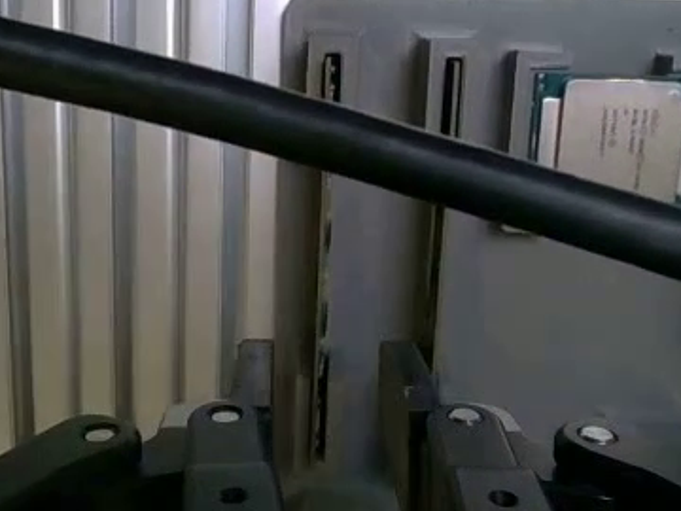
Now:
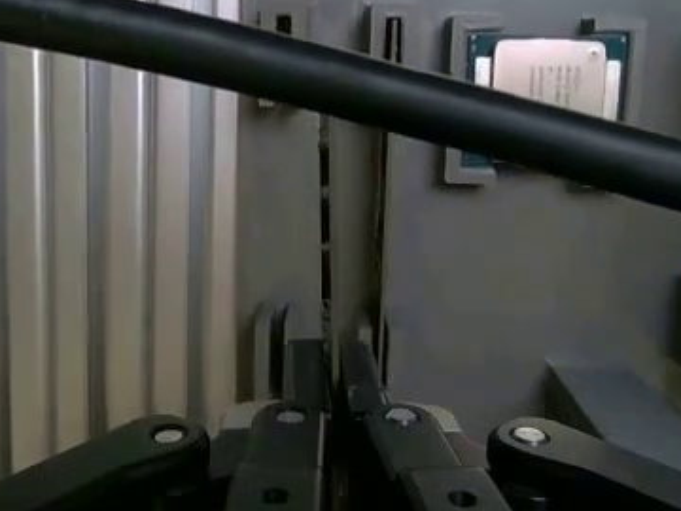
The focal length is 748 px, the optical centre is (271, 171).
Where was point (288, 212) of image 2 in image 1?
[328, 256]
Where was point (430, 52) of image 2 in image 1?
[490, 87]
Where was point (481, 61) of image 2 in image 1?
[549, 102]
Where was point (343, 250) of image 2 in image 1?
[387, 297]
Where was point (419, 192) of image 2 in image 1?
[469, 236]
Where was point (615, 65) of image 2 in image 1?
out of view
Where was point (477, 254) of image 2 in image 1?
[531, 302]
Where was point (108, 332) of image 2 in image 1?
[136, 376]
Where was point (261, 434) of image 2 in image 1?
on the gripper
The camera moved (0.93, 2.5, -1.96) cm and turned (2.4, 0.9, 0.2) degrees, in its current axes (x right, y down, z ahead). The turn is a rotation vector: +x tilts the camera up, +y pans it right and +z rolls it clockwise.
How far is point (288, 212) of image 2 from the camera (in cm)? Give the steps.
Same point in image 1: (328, 256)
Lens distortion: small
Corrected for the turn = (328, 256) rotated by (-2.4, -0.9, -0.2) degrees = (317, 288)
Disparity in y = 288 - 212 = 76 px
Pixels from centre = 288 - 171 = 117 px
Depth = (focal length * move down - pixels from centre * move ahead) / disparity = (748 * 2.5 - 117 * (-1.96)) / 76 = (1870 - (-229.32)) / 76 = 2099.32 / 76 = 27.6 cm
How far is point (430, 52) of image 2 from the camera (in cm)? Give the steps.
Same point in image 1: (490, 87)
Lens distortion: small
Corrected for the turn = (490, 87) rotated by (-2.4, -0.9, -0.2) degrees = (476, 118)
Disparity in y = 118 - 52 = 66 px
Pixels from centre = 118 - 171 = -53 px
Depth = (focal length * move down - pixels from centre * move ahead) / disparity = (748 * 2.5 - (-53) * (-1.96)) / 66 = (1870 - 103.88) / 66 = 1766.12 / 66 = 26.8 cm
